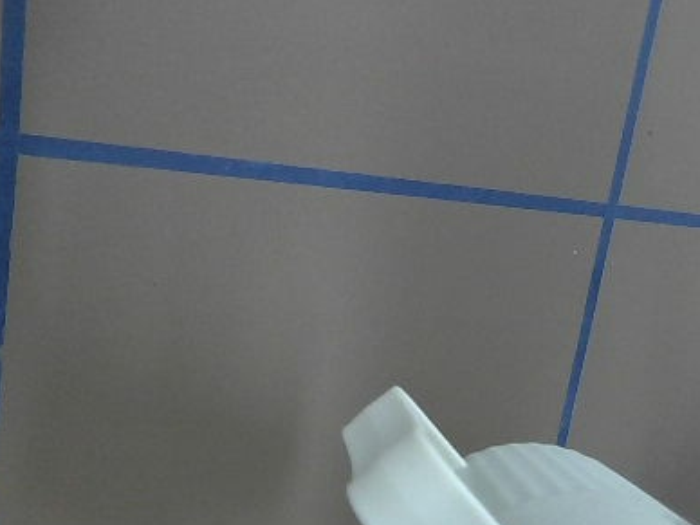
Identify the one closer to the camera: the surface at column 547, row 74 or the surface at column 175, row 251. Looks like the surface at column 175, row 251.
